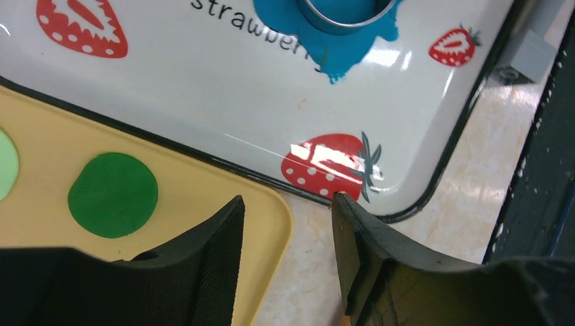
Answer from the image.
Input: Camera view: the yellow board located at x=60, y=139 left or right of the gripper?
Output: left
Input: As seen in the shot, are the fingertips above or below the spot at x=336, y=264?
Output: above
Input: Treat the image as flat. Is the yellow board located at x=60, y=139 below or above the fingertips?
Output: above
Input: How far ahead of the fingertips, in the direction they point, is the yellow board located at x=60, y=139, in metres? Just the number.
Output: 0.066
